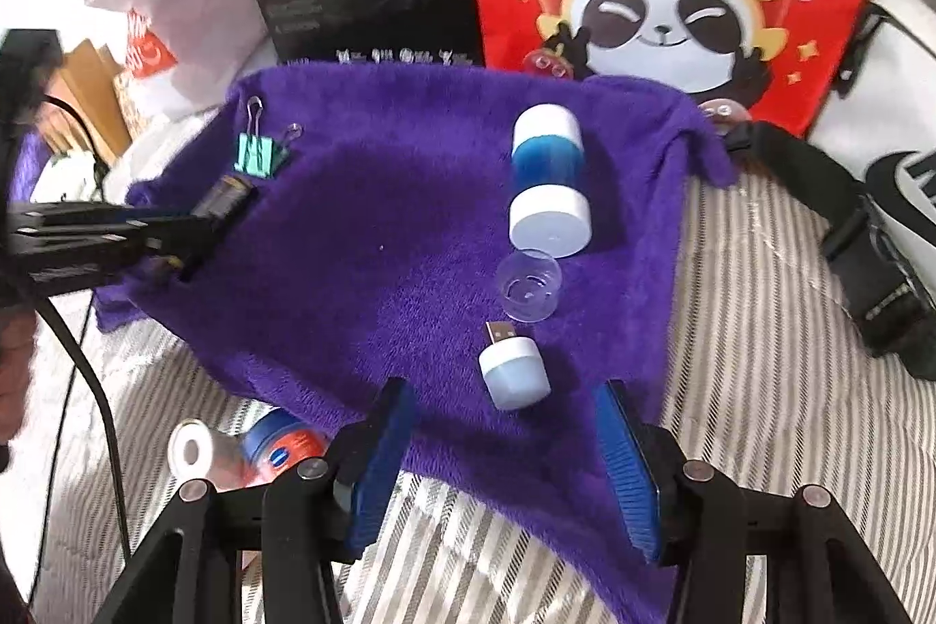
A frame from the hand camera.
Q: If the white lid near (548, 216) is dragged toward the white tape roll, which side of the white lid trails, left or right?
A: right
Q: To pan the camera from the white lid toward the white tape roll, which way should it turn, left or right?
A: left
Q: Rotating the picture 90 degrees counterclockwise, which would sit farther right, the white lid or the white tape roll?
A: the white tape roll
